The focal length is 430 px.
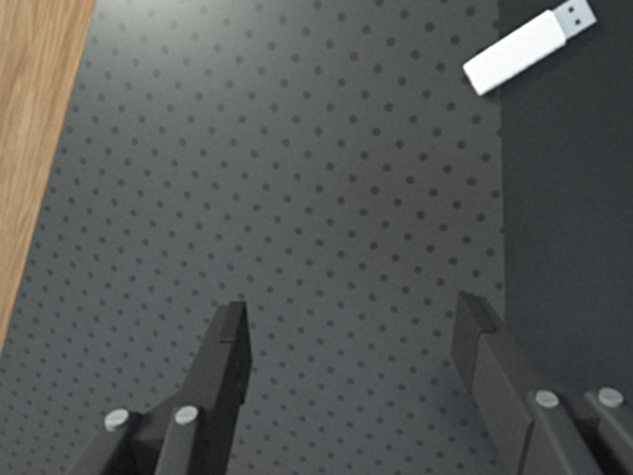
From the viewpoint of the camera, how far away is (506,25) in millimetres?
168

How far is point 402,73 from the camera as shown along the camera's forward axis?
0.182 metres

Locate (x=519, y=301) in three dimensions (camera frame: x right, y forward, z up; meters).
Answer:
(0.094, 0.194, -0.030)

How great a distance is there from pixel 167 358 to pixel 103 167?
4.39 inches

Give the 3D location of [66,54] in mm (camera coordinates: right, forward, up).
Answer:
(-577, 1018, 424)

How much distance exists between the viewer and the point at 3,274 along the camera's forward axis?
1232mm

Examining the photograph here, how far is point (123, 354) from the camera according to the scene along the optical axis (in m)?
0.259

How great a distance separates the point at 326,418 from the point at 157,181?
0.155 metres

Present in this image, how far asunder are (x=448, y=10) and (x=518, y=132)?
0.190 ft

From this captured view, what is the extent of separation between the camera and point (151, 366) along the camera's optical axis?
0.256m

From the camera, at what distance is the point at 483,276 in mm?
195

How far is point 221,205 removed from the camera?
0.718 ft

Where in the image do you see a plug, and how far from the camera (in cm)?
(529, 44), 16.1 cm

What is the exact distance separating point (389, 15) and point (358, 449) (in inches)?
8.56

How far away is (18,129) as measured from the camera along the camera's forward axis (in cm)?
110.1
